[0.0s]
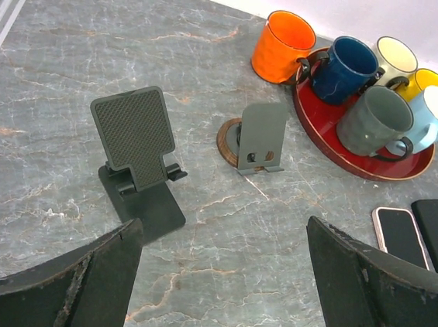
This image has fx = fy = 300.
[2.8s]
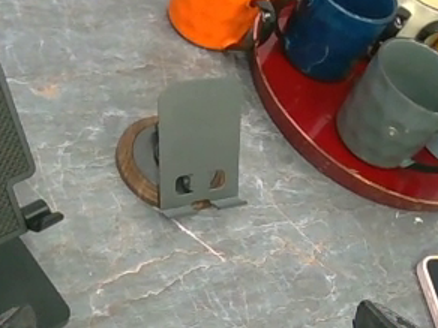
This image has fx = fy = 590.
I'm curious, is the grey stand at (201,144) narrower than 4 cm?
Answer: no
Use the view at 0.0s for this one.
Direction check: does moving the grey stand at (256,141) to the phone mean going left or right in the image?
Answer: right
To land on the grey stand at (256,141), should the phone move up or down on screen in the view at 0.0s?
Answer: up
